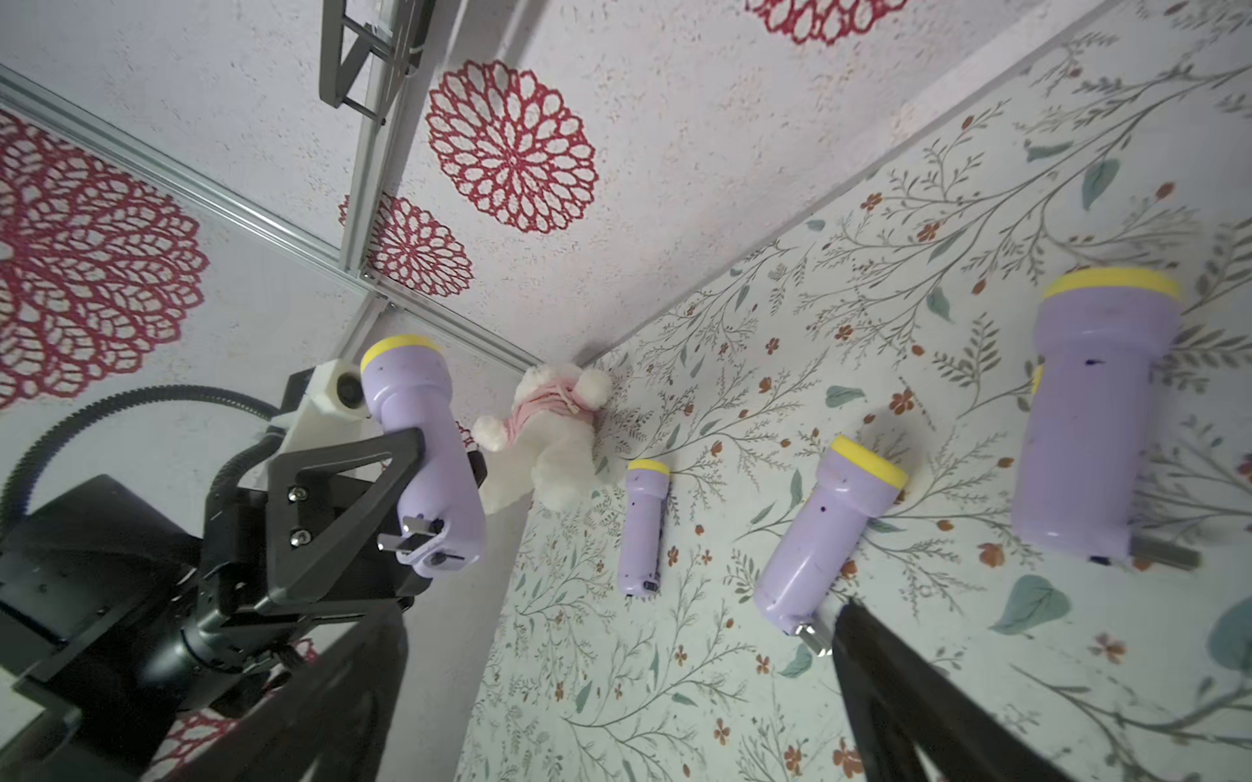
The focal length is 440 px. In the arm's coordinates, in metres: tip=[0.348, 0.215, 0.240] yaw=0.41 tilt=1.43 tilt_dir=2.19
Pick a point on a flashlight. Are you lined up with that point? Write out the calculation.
Flashlight: pixel (448, 485)
Spot straight below the gripper: (1068, 774)
Error right in the image ≈ -0.094 m
Error up in the image ≈ 0.080 m
Image right, in the arm's axes = (cos(yaw), sin(yaw)) = (cos(0.41), sin(0.41)) = (0.917, 0.399)
Image up, in the arm's axes = (-sin(yaw), cos(yaw)) = (-0.399, 0.917)
Move = error right * image right + error up * image up = -0.094 * (0.917, 0.399) + 0.080 * (-0.399, 0.917) = (-0.118, 0.036) m
Goal = tip + move = (0.348, 0.215) + (-0.118, 0.036) = (0.230, 0.251) m
Distance to move = sqrt((-0.118)^2 + 0.036^2) = 0.123 m
Lined up (within 0.02 m)? 0.123 >= 0.02, so no
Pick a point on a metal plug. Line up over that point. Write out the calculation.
Metal plug: pixel (409, 534)
Spot straight below the gripper: (1068, 774)
Error right in the image ≈ -0.110 m
Error up in the image ≈ 0.063 m
Image right, in the arm's axes = (cos(yaw), sin(yaw)) = (cos(0.41), sin(0.41)) = (0.917, 0.399)
Image up, in the arm's axes = (-sin(yaw), cos(yaw)) = (-0.399, 0.917)
Move = error right * image right + error up * image up = -0.110 * (0.917, 0.399) + 0.063 * (-0.399, 0.917) = (-0.126, 0.014) m
Goal = tip + move = (0.348, 0.215) + (-0.126, 0.014) = (0.222, 0.229) m
Distance to move = sqrt((-0.126)^2 + 0.014^2) = 0.127 m
Lined up before moving (within 0.02 m)? 0.127 >= 0.02, so no
